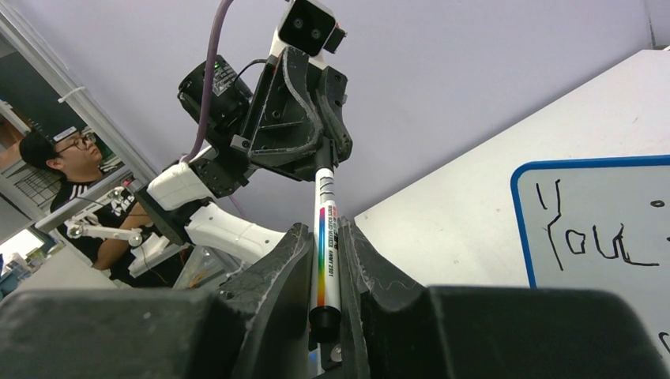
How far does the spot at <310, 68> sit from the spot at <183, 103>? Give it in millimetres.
Straight line: 148 mm.
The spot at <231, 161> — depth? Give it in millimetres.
That's 381 mm.
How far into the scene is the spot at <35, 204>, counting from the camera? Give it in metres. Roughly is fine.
Roughly 2.67 m from the viewpoint.
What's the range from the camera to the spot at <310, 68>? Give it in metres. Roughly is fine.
It's 0.29 m away.
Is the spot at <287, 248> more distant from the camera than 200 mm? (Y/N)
N
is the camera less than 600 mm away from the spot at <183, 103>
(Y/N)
Y
